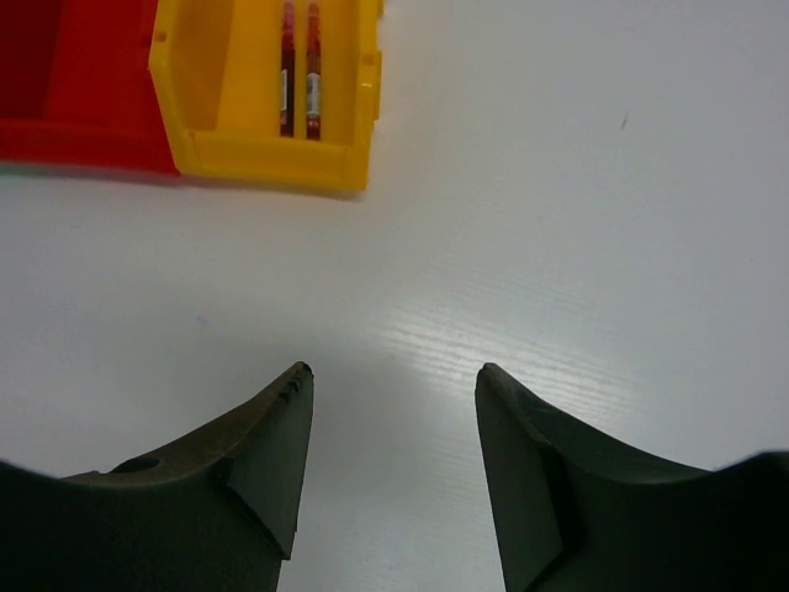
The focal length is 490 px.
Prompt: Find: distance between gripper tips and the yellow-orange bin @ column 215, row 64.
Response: 275 millimeters.

